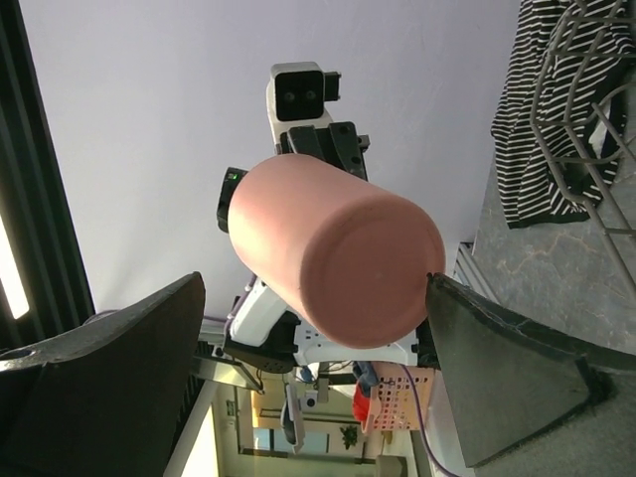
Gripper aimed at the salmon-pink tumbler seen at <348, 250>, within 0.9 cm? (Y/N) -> N
